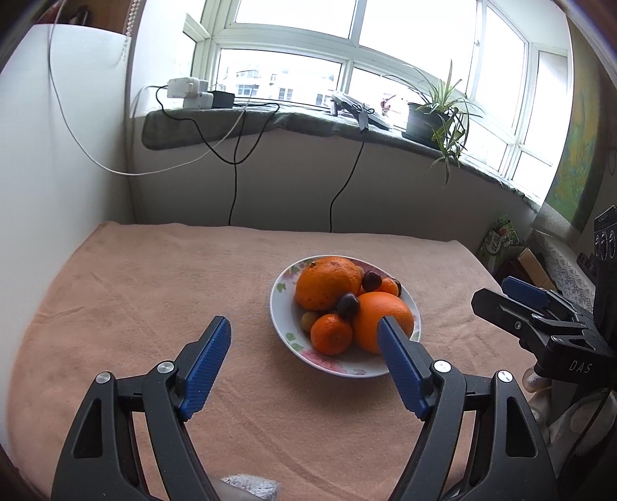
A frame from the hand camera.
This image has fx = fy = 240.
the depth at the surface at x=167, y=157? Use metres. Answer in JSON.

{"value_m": 0.424}

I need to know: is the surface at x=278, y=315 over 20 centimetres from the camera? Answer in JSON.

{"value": true}

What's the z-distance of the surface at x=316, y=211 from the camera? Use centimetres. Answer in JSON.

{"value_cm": 55.6}

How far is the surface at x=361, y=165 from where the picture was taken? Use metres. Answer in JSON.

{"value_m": 0.507}

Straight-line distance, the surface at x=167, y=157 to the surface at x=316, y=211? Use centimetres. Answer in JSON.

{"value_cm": 37.0}

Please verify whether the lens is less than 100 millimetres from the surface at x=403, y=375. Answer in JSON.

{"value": true}

